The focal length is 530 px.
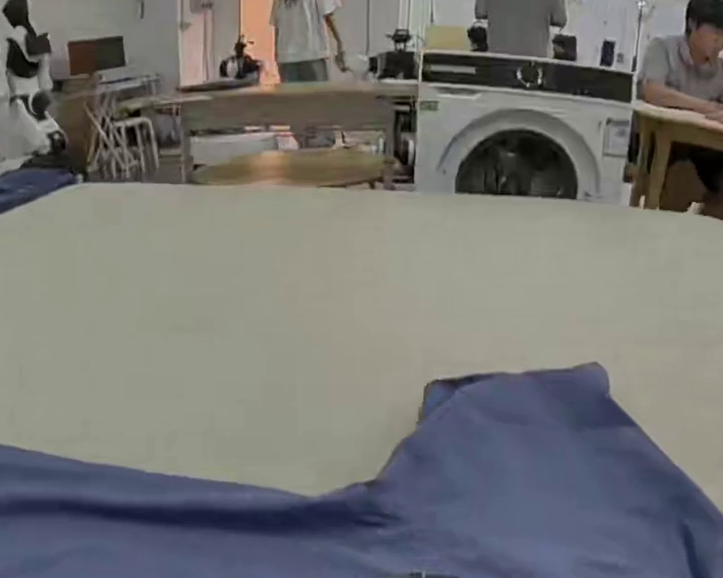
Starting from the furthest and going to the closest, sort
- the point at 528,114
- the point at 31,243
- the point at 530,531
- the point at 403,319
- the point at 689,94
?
the point at 689,94 > the point at 528,114 > the point at 31,243 > the point at 403,319 > the point at 530,531

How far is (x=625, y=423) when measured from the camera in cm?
30.0

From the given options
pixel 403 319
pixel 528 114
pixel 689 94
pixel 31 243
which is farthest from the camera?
pixel 689 94

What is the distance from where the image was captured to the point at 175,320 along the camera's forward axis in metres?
0.50

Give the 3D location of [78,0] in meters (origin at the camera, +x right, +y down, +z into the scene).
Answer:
(-3.062, -3.117, 4.654)

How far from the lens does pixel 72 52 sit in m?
4.47

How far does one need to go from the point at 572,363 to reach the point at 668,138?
1208 millimetres

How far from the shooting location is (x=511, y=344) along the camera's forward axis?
0.45 meters

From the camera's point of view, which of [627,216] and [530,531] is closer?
[530,531]

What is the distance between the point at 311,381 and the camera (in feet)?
1.32

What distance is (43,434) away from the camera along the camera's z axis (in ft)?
1.12

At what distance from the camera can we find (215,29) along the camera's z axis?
237.73 inches

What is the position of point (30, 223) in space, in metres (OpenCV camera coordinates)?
(-0.614, -0.134, 0.861)

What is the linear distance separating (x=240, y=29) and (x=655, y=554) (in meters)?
6.98

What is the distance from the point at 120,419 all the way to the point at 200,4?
6654 millimetres

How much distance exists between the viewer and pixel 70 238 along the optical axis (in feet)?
2.52

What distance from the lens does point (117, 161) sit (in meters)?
4.20

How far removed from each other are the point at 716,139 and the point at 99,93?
4833 millimetres

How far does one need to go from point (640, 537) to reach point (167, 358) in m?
0.39

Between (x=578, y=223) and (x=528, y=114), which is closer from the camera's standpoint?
(x=578, y=223)

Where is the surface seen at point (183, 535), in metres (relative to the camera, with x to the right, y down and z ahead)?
(-0.101, 0.133, 0.261)

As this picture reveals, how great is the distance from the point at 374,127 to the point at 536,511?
1.50 meters

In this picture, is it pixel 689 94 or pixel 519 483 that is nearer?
pixel 519 483
